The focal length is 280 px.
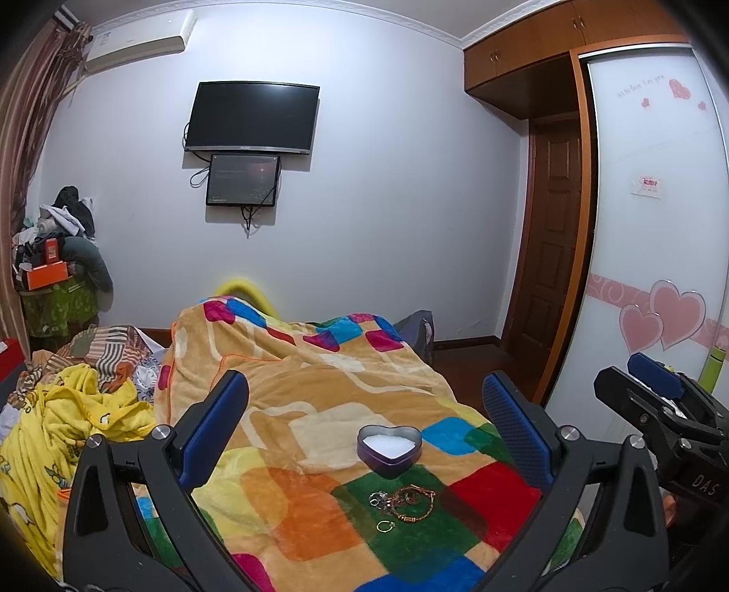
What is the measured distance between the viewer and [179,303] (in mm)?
1424

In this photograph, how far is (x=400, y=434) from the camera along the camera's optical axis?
418 millimetres

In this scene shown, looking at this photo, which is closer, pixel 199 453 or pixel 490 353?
pixel 199 453

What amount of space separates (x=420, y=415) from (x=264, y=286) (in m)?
1.33

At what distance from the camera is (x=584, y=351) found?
968mm

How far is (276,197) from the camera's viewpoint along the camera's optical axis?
1.47 metres

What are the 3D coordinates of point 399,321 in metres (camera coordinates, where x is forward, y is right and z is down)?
(1.861, 0.232, 0.188)

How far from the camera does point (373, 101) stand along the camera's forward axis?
1.47 meters

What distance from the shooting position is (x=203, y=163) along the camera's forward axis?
126.6 cm

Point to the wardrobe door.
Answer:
[656, 219]

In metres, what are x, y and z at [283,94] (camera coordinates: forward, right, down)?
(1.238, -0.457, -1.117)

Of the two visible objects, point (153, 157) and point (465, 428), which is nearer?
point (465, 428)

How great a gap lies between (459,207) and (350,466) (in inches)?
73.95

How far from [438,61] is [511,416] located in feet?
7.58

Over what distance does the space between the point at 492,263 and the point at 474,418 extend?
6.168ft

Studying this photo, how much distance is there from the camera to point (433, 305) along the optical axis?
2.02 m

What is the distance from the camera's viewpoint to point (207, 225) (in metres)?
1.37
